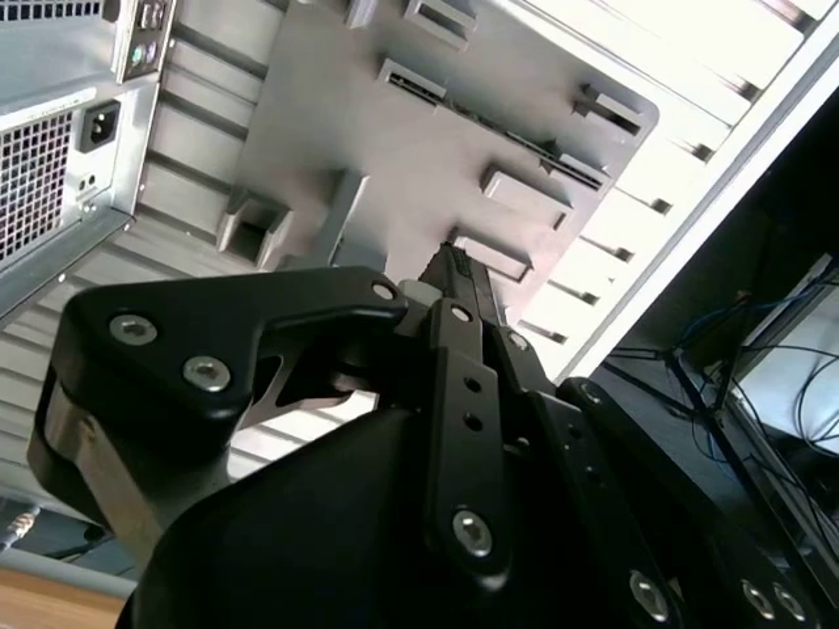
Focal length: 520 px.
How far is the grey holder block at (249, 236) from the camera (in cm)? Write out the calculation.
Physical size ≈ 4.1 cm
Opposite edges: (241, 256), (266, 200)
Size in pixels = sqrt((266 - 241)^2 + (256 - 200)^2) = 61 px
Distance = focal length * physical size / size in pixels = 520 * 4.1 / 61 = 35.0 cm
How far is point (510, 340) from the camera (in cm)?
13.0
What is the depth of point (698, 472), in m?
1.636
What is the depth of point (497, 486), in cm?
7.5
